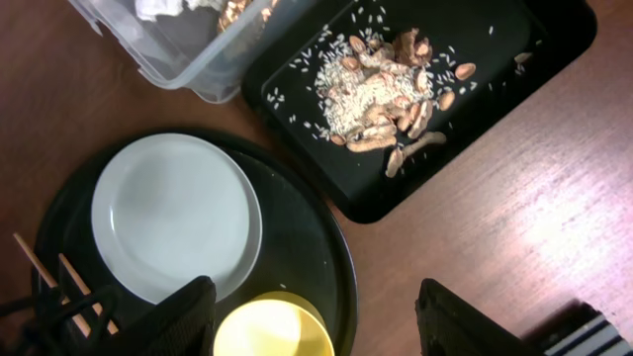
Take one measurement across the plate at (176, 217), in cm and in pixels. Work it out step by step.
Real span ~ 18.4 cm
Edges: (92, 221), (260, 213)
Span in the image = sqrt((260 - 92)**2 + (221 - 213)**2) = 168 px
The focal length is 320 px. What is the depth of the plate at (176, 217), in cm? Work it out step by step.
Depth = focal length * real span / span in the image = 320 * 18.4 / 168 = 35.0 cm
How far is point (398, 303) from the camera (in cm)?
34.3
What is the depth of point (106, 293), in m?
0.286
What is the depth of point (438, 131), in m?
0.318
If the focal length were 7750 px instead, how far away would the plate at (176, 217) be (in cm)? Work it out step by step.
Depth = focal length * real span / span in the image = 7750 * 18.4 / 168 = 848.8 cm
